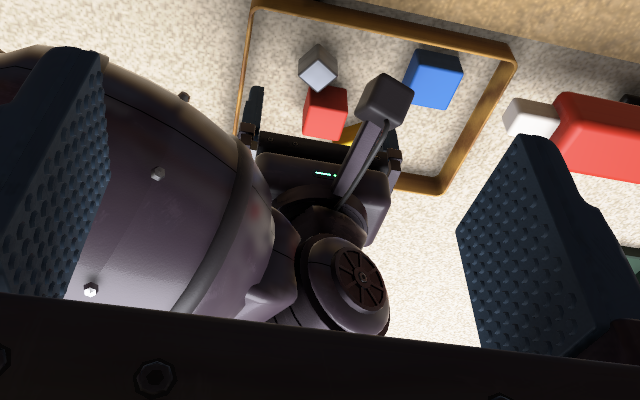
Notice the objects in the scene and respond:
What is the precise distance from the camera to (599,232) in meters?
0.105

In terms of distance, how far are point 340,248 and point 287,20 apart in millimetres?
251

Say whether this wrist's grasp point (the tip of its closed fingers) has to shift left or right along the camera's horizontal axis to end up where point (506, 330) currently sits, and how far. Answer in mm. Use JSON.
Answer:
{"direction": "right", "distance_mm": 45}

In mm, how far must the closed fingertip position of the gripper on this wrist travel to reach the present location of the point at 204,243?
103

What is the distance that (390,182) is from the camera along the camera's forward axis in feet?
1.304

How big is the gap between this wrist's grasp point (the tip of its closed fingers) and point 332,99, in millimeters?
379

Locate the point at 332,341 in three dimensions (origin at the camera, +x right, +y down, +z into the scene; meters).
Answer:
(0.002, 0.018, 0.068)

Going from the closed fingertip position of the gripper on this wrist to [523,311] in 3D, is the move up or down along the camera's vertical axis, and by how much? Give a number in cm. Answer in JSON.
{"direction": "down", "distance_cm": 3.5}

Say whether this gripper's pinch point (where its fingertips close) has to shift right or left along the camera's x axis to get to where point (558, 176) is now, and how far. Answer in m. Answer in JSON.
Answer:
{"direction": "right", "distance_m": 0.056}

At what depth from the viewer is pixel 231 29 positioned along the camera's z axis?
1.548 feet

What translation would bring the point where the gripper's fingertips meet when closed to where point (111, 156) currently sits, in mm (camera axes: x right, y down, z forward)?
(-75, -5, 68)

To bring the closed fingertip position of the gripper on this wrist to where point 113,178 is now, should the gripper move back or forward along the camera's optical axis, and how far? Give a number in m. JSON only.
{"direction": "forward", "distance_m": 0.067}

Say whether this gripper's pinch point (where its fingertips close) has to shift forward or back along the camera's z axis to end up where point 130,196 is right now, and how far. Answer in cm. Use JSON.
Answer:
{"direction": "forward", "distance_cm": 7.0}

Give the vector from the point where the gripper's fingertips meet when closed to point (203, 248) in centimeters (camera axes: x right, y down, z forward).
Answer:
(-4.5, 3.1, 8.8)

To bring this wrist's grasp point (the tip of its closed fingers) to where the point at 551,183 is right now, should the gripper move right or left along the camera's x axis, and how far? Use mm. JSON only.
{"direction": "right", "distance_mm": 54}

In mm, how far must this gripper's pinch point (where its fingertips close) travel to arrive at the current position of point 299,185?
214

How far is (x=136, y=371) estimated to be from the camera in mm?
60

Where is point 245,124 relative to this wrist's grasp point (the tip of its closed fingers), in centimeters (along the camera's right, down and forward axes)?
(-5.1, -4.4, 25.1)

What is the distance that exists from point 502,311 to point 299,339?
0.226ft

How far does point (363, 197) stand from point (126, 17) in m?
0.278
